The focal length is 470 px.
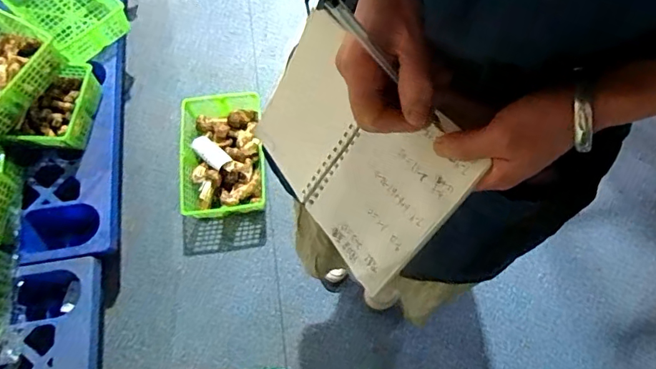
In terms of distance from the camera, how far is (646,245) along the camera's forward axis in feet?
4.067

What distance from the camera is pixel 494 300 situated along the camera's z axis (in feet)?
3.939

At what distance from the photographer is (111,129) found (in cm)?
126.5

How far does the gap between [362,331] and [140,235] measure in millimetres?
631

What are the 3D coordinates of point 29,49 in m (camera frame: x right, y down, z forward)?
(-0.694, -0.318, 1.135)

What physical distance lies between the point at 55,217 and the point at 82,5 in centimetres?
60.2

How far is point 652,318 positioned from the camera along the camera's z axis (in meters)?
1.175

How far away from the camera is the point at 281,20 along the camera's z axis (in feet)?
4.835

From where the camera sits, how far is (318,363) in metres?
1.175

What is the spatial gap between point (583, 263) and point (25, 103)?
1444 mm

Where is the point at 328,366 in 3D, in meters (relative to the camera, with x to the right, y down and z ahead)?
(0.006, 0.438, 1.172)

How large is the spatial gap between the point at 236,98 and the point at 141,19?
0.444 m

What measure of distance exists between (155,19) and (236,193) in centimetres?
66.4

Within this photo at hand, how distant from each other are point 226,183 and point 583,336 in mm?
1003

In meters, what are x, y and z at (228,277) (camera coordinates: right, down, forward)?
(-0.251, 0.236, 1.250)

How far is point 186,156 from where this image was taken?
4.146ft

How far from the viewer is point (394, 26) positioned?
29.6 centimetres

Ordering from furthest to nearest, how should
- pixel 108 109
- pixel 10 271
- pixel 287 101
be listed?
pixel 108 109 > pixel 10 271 > pixel 287 101

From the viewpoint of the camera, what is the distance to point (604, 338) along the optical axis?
116.0 cm

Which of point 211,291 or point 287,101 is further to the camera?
point 211,291

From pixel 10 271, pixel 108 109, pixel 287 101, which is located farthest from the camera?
pixel 108 109

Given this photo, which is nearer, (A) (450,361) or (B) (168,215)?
(A) (450,361)

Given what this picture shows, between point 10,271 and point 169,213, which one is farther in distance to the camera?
point 169,213
